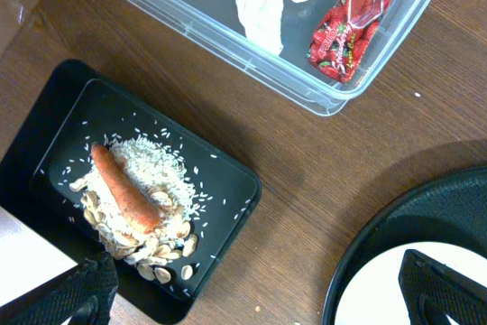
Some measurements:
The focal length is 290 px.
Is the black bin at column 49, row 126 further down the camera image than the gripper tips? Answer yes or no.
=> No.
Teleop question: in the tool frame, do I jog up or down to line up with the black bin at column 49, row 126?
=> Down.
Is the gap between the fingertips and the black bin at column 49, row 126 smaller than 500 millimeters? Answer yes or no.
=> Yes.
